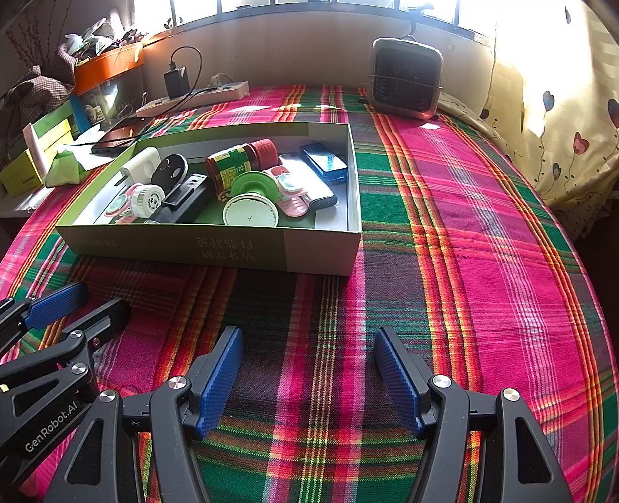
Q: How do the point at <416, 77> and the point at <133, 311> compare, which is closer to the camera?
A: point at <133, 311>
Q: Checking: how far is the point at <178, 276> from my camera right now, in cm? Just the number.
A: 14.8
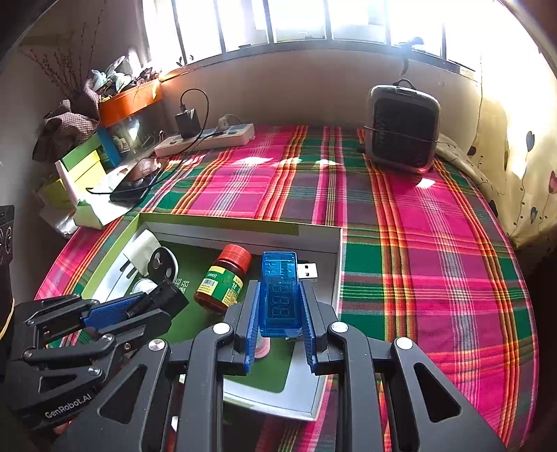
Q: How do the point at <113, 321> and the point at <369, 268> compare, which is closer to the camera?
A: point at <113, 321>
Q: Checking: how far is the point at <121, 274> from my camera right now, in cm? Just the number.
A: 20.8
